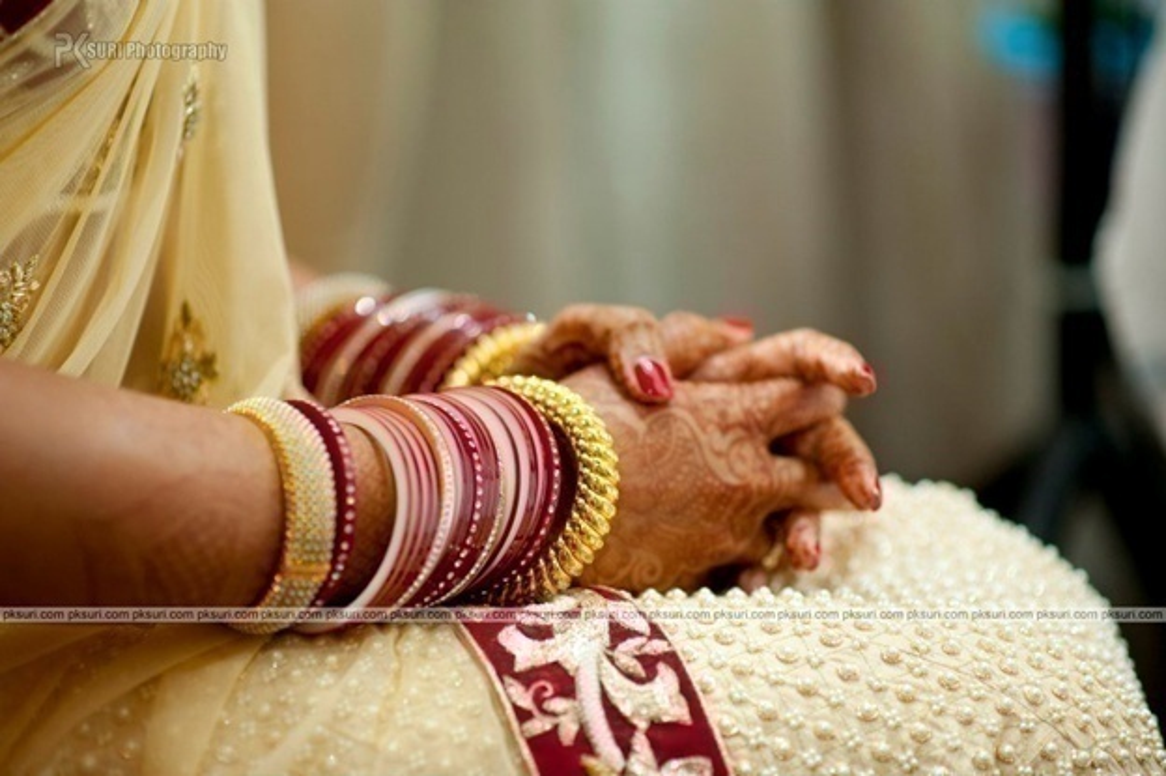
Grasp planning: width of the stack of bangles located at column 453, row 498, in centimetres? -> 6
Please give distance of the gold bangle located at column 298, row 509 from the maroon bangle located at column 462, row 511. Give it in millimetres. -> 55
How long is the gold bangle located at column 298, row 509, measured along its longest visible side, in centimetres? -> 6
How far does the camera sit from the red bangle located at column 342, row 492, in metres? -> 0.61
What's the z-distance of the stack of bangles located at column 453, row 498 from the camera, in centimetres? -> 63
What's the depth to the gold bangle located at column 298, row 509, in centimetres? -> 60
